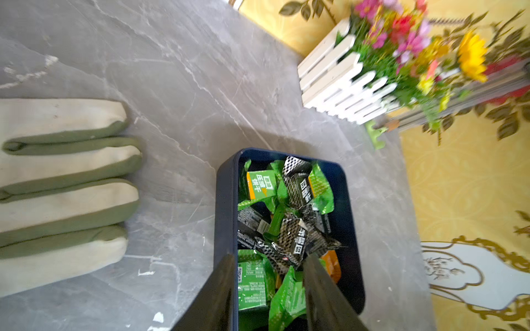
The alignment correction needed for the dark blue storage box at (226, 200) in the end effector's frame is 4.2 centimetres to the left and 3.6 centimetres down.
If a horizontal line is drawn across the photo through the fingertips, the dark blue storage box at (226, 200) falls above it.
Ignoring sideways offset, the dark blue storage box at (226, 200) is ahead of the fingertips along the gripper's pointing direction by 9.5 centimetres.
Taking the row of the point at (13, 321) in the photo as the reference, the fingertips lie above it.
